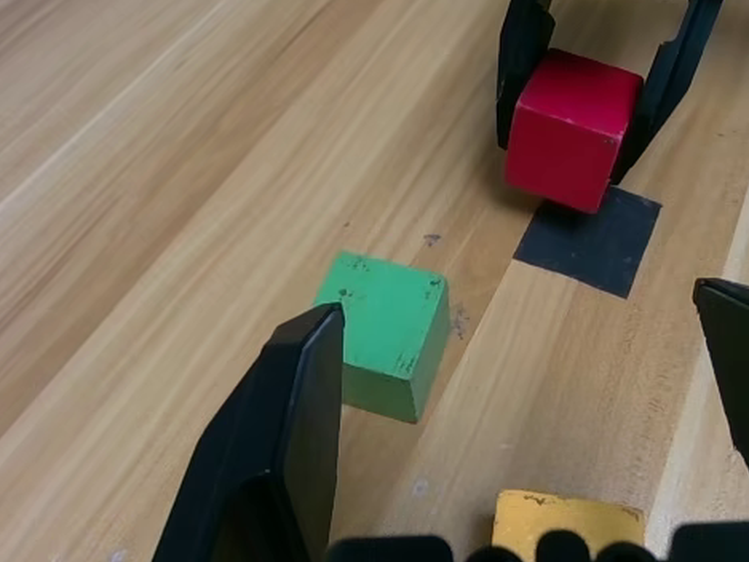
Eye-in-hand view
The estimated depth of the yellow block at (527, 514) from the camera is 17 cm.
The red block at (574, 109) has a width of 4 cm.
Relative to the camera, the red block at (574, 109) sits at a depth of 23 cm.
